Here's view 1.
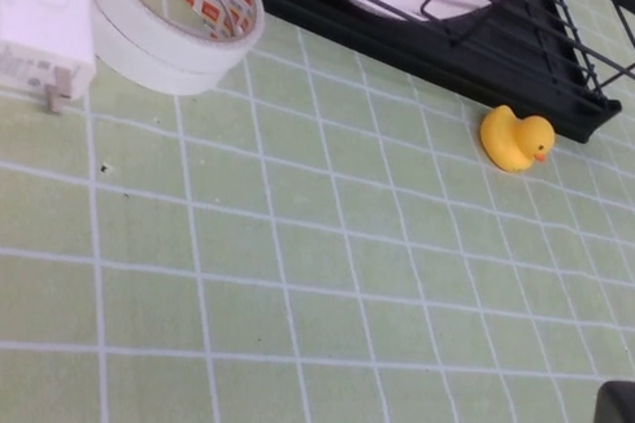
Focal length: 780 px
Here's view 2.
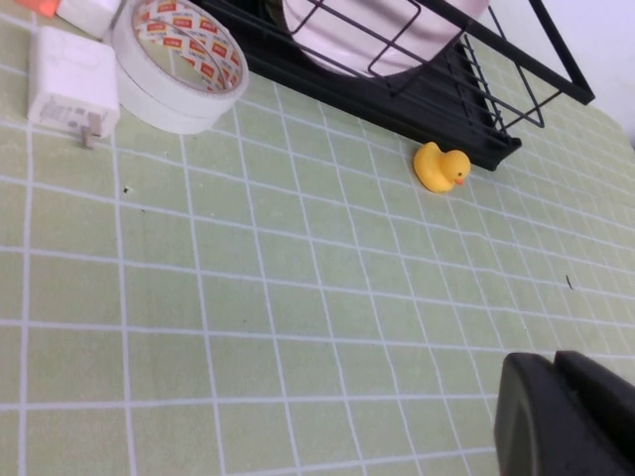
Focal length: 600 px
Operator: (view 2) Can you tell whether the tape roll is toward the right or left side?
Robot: left
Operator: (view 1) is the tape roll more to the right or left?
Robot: left
